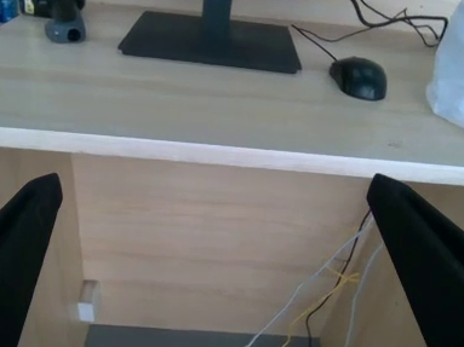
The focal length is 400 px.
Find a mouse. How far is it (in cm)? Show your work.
Position in the image: (356, 74)
Opposite edges: (330, 73), (385, 82)
Apparent size = √((385 − 330)² + (82 − 73)²) = 56 px
Physical size ≈ 6.3 cm
Depth = focal length × physical size / apparent size = 400 × 6.3 / 56 = 45.0 cm
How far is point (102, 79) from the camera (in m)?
0.43
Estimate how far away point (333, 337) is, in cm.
116.7
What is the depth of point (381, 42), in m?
0.64
